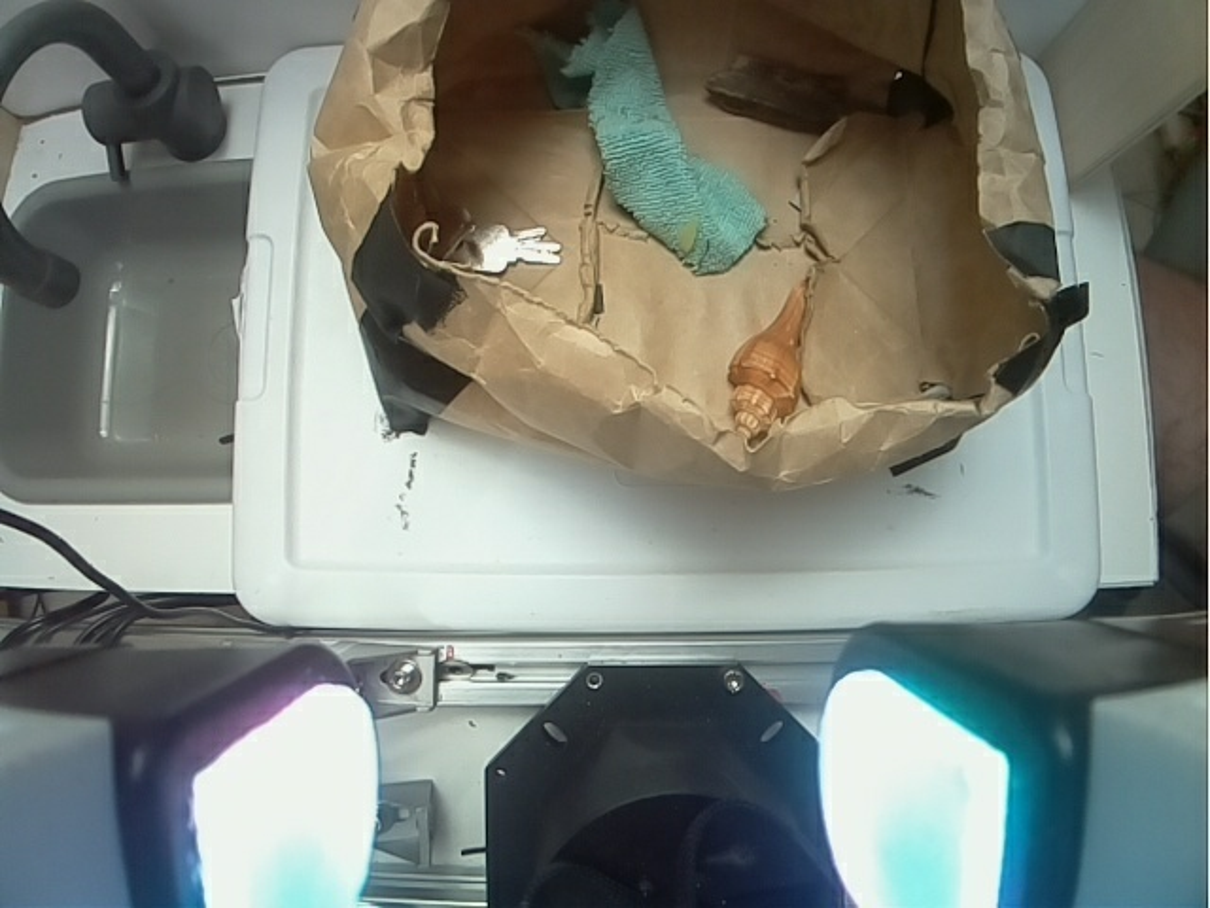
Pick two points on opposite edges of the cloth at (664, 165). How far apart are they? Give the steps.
Physical size: about 12.1 cm
Edge pixels: (584, 38), (728, 267)
Size in the image = sqrt((728 - 584)^2 + (267 - 38)^2) = 271 px
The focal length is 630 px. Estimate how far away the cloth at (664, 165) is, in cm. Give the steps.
Distance = focal length * physical size / size in the image = 630 * 12.1 / 271 = 28.1 cm
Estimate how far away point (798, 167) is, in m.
0.305
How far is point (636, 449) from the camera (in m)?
0.189
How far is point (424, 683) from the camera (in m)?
0.286
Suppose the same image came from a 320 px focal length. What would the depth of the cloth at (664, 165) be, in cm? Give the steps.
Distance = focal length * physical size / size in the image = 320 * 12.1 / 271 = 14.3 cm
